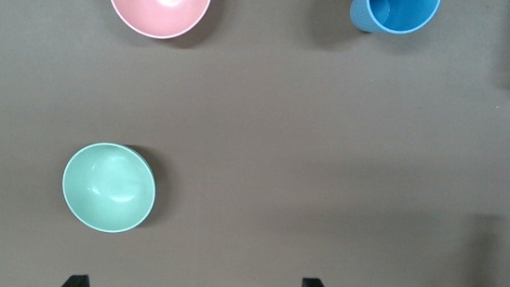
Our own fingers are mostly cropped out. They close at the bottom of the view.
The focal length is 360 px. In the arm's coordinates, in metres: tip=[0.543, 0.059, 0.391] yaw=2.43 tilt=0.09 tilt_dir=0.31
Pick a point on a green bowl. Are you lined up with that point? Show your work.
Green bowl: pixel (107, 178)
Spot straight below the gripper: (225, 143)
Error right in the image ≈ -0.188 m
Error up in the image ≈ -0.055 m
Image right, in the arm's axes = (cos(yaw), sin(yaw)) = (cos(2.43), sin(2.43)) = (-0.757, 0.653)
Image up, in the arm's axes = (-sin(yaw), cos(yaw)) = (-0.653, -0.757)
Move = error right × image right + error up × image up = -0.188 × (-0.757, 0.653) + (-0.055) × (-0.653, -0.757) = (0.178, -0.081) m
New position = tip + move = (0.543, 0.059) + (0.178, -0.081) = (0.721, -0.022) m
Distance to move = √(0.178² + (-0.081)²) = 0.196 m
Lined up (within 0.02 m)? 0.196 ≥ 0.02, so no
